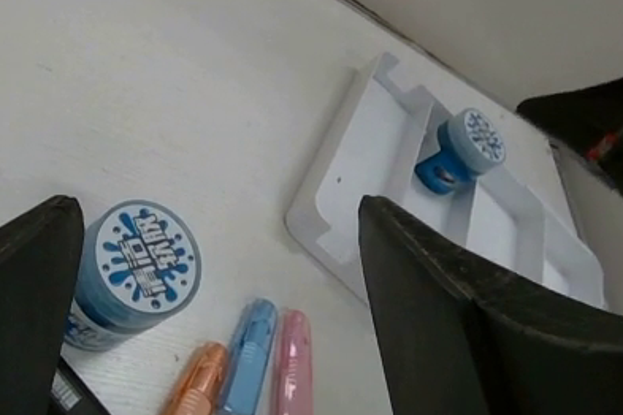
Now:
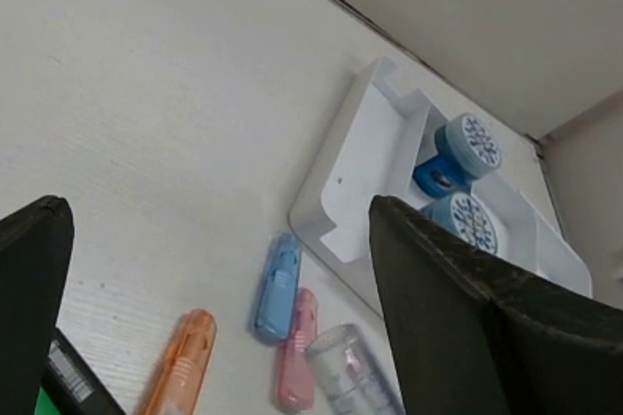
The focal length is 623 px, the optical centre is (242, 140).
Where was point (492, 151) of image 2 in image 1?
[496, 146]
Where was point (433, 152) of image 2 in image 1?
[436, 149]
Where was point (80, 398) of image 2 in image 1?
[67, 406]
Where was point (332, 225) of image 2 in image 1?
[326, 227]
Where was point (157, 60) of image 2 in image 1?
[151, 65]
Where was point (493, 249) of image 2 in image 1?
[497, 246]
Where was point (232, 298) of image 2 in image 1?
[226, 302]
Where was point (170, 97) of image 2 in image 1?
[164, 101]
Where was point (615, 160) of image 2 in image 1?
out of view
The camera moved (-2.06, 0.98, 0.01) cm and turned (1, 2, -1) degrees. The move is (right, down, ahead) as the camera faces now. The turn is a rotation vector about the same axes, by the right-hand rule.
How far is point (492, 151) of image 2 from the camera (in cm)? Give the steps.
In image 1: (496, 146)
Lens distortion: small
With the camera's turn undone = (496, 146) rotated by (-1, -2, 1) degrees = (471, 161)
Shift in x = 471 - 492 = -21 px
Pixels from centre = 471 - 242 = 229 px
Depth = (focal length * move right - pixels from centre * move ahead) / shift = (623 * (-2.06) - 229 * 0.01) / (-21) = (-1283.38 - 2.29) / (-21) = -1285.67 / (-21) = 61.2 cm
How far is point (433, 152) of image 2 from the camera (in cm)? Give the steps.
In image 1: (436, 149)
Lens distortion: small
With the camera's turn undone = (436, 149) rotated by (-1, -2, 1) degrees = (412, 163)
Shift in x = 412 - 433 = -21 px
Pixels from centre = 412 - 242 = 170 px
Depth = (focal length * move right - pixels from centre * move ahead) / shift = (623 * (-2.06) - 170 * 0.01) / (-21) = (-1283.38 - 1.7) / (-21) = -1285.08 / (-21) = 61.2 cm
